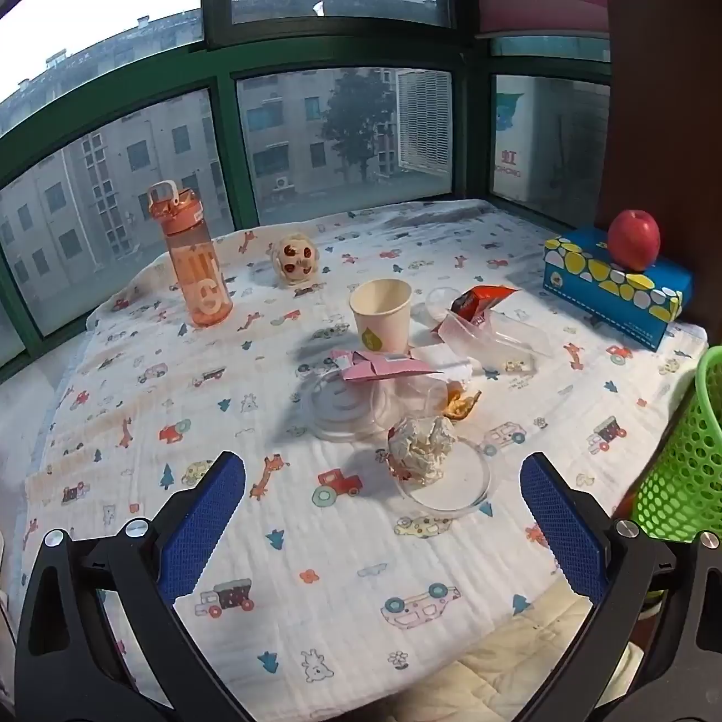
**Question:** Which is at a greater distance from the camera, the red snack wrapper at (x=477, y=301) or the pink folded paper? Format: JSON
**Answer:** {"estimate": "red snack wrapper"}

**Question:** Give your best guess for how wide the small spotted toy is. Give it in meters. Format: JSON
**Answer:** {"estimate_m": 0.076}

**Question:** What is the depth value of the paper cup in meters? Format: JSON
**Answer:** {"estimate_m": 0.343}

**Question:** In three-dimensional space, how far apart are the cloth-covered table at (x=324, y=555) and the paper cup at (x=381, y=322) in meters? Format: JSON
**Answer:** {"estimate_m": 0.224}

